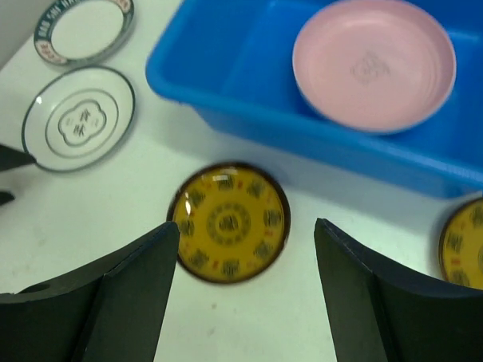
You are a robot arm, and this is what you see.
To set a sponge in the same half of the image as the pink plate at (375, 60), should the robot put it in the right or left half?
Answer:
Right.
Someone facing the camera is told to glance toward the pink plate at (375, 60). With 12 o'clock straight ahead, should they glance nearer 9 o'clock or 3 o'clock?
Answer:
9 o'clock.
